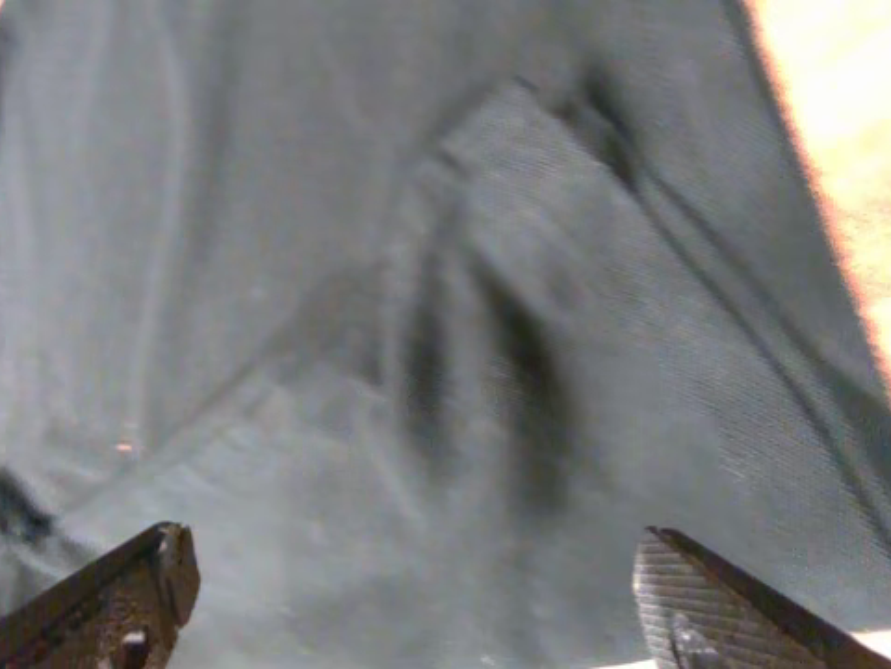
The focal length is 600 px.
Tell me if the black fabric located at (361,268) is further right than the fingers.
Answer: No
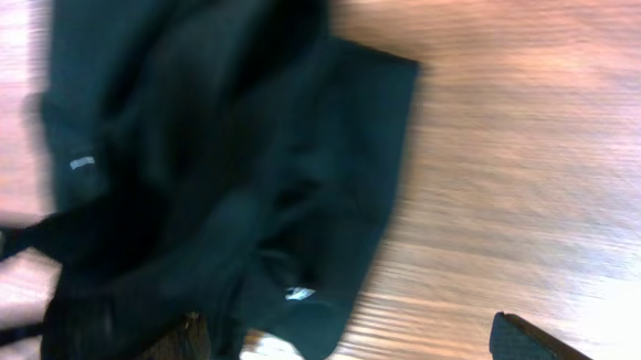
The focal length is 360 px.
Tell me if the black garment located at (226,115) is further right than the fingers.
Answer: No
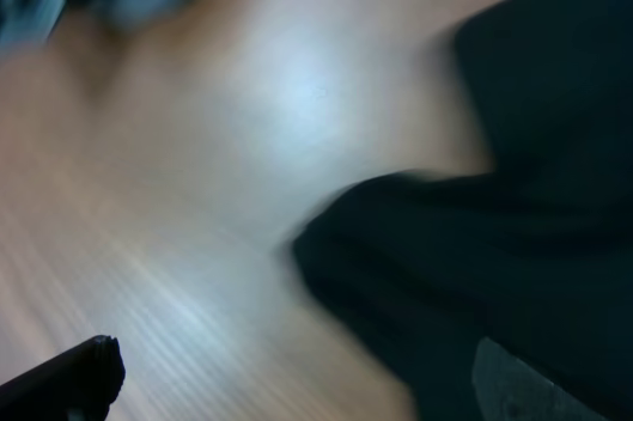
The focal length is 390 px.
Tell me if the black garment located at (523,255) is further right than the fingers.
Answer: Yes
